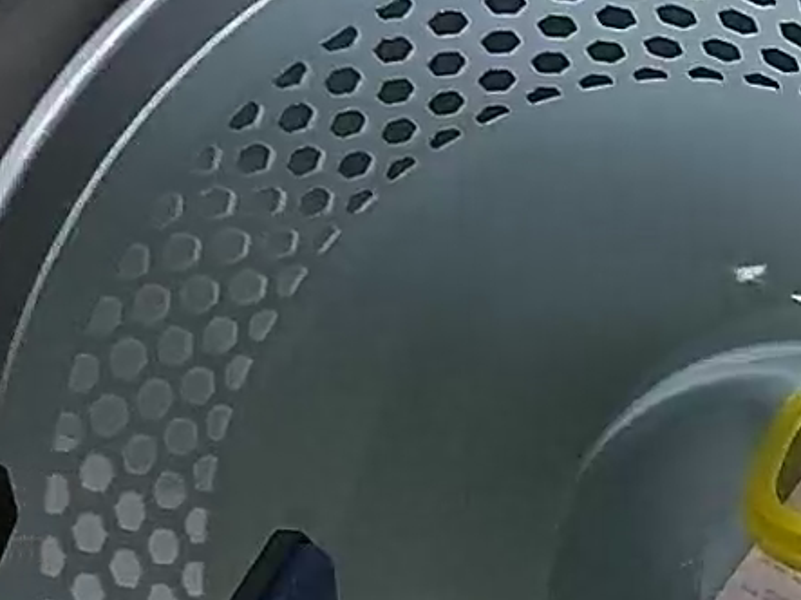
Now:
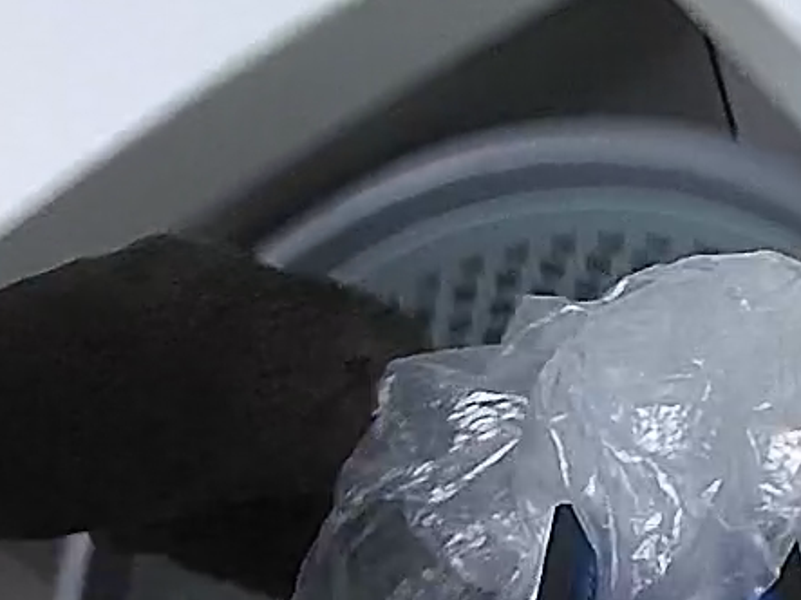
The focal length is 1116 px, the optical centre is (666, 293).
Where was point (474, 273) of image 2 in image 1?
[417, 12]
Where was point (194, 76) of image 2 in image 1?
out of view
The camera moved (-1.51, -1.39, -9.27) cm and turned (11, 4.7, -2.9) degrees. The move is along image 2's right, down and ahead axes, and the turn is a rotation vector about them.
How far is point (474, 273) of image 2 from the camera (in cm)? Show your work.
In image 1: (417, 12)
Lens distortion: too large to triangulate
Estimated depth ≈ 33.4 cm
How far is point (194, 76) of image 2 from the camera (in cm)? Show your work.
In image 1: out of view, so can't triangulate
Estimated depth ≈ 25.7 cm
